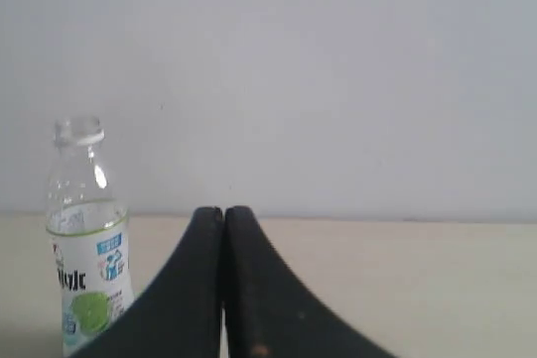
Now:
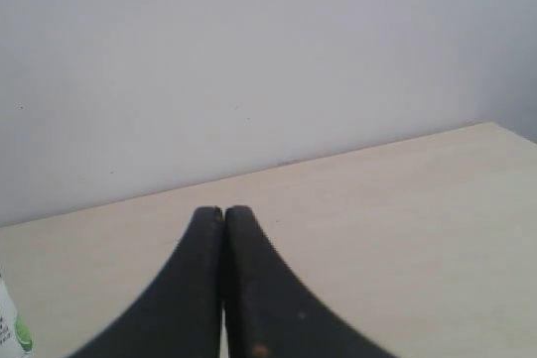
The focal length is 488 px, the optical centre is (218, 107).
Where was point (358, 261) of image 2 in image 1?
[494, 348]
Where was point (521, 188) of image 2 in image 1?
out of view
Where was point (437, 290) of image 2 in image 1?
out of view
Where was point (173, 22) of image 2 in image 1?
[321, 52]
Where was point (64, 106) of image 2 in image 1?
[199, 116]
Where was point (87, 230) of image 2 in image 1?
hidden
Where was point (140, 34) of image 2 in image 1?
[286, 59]
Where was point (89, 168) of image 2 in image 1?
[210, 179]
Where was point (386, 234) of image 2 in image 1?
[529, 326]
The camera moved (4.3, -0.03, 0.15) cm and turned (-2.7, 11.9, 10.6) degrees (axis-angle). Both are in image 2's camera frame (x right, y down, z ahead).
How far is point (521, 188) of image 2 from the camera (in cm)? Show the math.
Match in image 1: out of view, so can't triangulate
Depth by eye ≈ 56.7 cm
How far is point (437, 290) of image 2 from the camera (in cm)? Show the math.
Match in image 1: out of view, so can't triangulate
Depth by eye ≈ 44.1 cm
